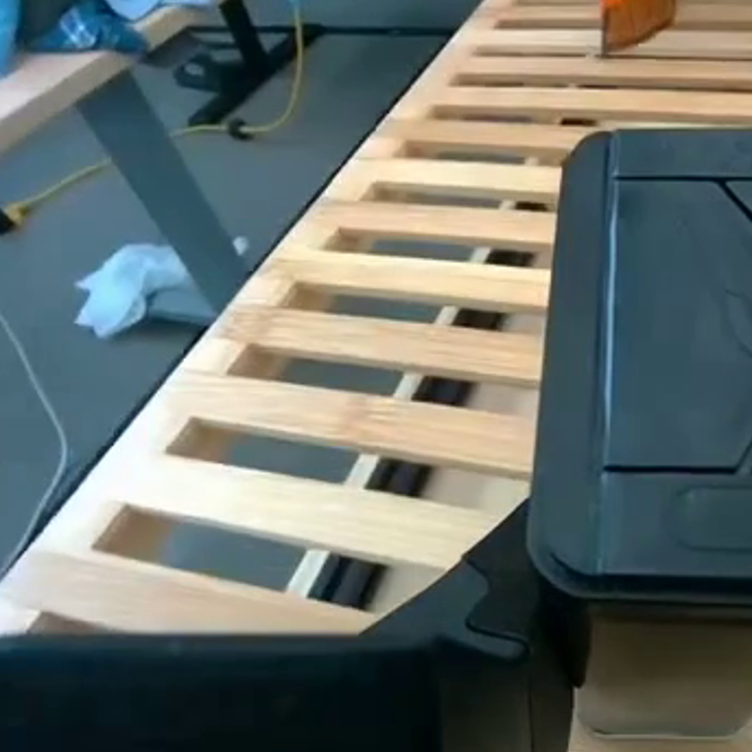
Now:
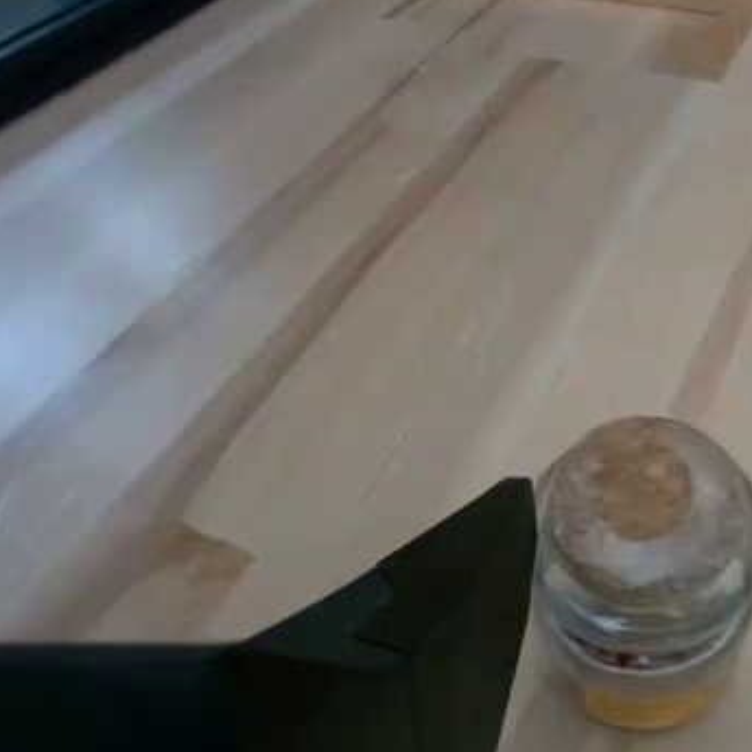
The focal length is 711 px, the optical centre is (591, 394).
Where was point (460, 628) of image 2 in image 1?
on the gripper
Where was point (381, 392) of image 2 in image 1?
out of view
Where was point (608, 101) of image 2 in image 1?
out of view
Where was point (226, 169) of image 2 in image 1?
hidden
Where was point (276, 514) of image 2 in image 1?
out of view
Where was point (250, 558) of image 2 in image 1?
out of view
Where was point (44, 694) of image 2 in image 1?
on the gripper
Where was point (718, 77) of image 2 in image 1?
out of view
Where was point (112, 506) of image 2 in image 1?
out of view
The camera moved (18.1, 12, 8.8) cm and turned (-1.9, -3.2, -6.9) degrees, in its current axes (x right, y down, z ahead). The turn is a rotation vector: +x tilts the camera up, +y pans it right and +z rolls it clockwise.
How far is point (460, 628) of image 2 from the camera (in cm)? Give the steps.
Match in image 1: it moves with the camera, so can't triangulate
Estimated depth ~ 7.1 cm
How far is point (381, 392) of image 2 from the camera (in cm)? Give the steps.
Match in image 1: out of view, so can't triangulate
Estimated depth ~ 19.6 cm
